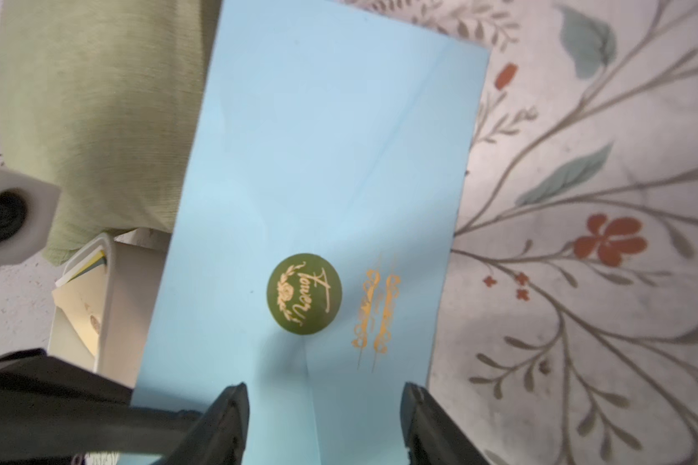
- Find the gripper-frame vertical offset from the pointing axis to the round green seal.
1: 2.0 centimetres up 2: 2.0 centimetres down
- 1
- What's the sideways correction so the jaws line up with the round green seal?
- 0.9 centimetres to the left
